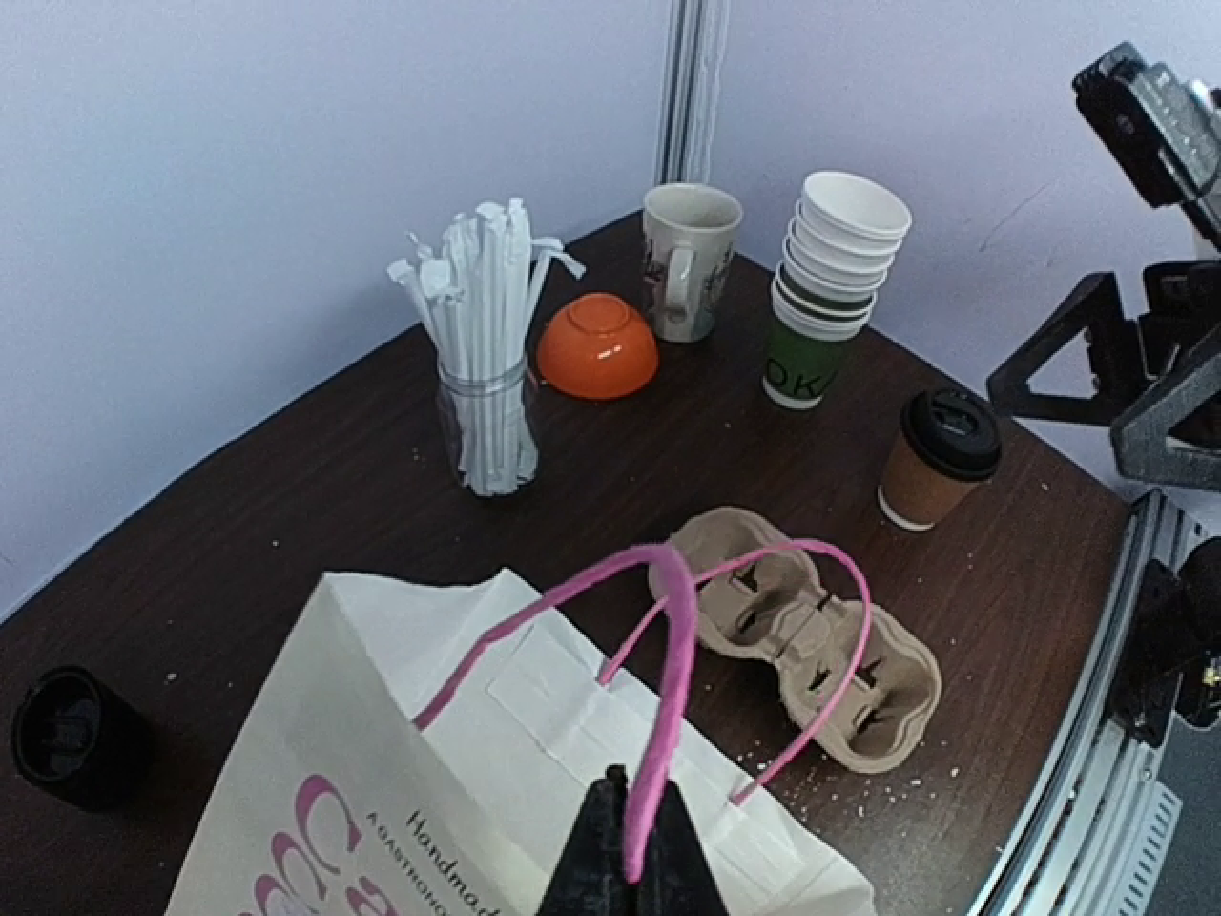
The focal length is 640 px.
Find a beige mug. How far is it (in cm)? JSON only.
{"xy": [685, 256], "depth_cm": 52.0}
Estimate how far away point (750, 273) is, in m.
0.728
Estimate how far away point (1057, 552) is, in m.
0.506
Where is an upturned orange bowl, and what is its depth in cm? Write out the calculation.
Pixel: (596, 348)
Edges: (538, 347), (657, 347)
Span in the image = 657 - 538 = 119 px
Real span ≈ 10.9 cm
Depth = focal length × real span / span in the image = 640 × 10.9 / 119 = 58.6 cm
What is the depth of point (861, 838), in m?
0.356
